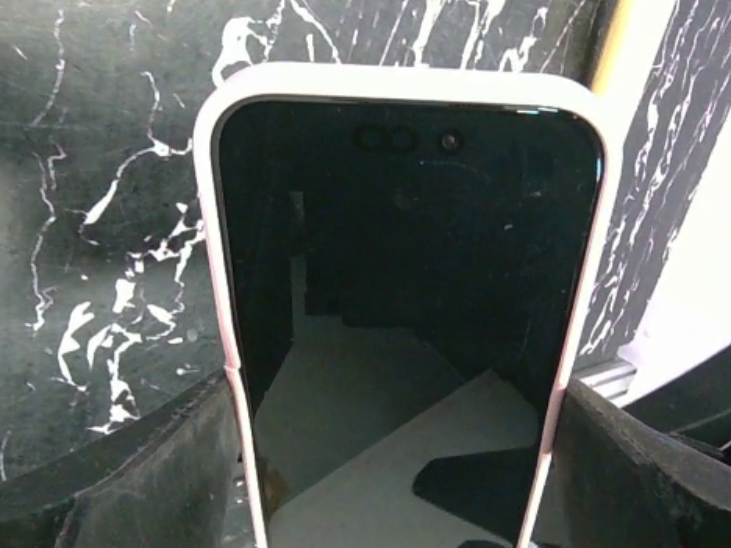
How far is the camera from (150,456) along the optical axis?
93 millimetres

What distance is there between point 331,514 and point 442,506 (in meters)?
0.028

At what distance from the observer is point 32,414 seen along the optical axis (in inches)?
9.68

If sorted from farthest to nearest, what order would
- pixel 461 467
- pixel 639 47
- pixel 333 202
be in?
1. pixel 639 47
2. pixel 461 467
3. pixel 333 202

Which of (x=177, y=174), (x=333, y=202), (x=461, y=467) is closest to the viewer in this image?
(x=333, y=202)

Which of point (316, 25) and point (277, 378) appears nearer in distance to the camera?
point (277, 378)

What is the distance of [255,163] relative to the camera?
4.37 inches

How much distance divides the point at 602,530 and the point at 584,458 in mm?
15

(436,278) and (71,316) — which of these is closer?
(436,278)

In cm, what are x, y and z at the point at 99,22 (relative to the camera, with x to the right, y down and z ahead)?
(-8.7, -8.3, 21.2)

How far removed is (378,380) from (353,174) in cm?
4.6

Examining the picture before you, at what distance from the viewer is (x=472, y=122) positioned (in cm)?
10.5

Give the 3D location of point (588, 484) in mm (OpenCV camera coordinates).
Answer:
(43, 41, 113)

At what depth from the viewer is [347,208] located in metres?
0.115

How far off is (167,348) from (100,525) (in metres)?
0.208

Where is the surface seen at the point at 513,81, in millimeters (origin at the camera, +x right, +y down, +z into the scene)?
(24, -32, 101)

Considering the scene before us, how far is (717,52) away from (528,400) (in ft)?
1.799

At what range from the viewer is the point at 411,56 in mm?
307

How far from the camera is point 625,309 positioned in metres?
0.640

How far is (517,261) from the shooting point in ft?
0.383

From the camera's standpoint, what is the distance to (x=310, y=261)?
120 millimetres

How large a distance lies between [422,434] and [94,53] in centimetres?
16.9

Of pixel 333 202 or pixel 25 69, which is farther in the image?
pixel 25 69
